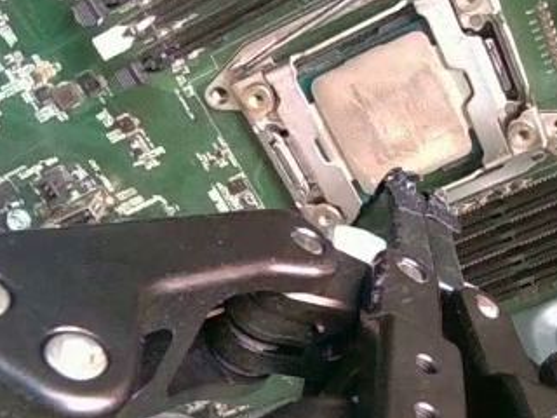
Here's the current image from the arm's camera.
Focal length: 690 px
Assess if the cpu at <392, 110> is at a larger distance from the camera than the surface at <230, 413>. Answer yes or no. No.
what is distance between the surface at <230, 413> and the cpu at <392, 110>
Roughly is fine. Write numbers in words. Fifteen centimetres.
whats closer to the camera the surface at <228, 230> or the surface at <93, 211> The surface at <228, 230>.
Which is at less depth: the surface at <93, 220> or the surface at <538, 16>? The surface at <538, 16>.
